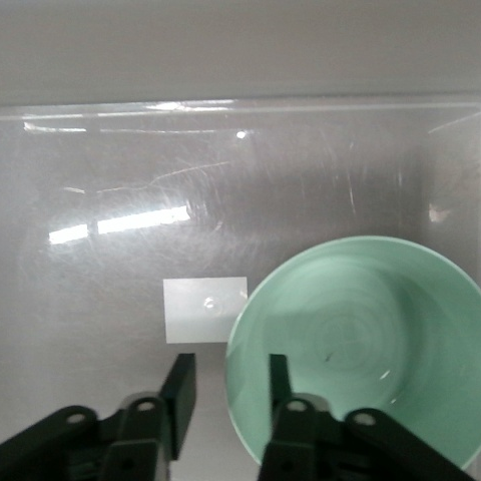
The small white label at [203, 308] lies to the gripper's left.
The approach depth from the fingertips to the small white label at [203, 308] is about 4.8 centimeters.
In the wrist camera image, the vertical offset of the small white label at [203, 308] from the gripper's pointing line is 2.4 centimeters up.
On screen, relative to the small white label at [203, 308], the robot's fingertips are lower.
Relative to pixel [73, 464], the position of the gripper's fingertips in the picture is higher.
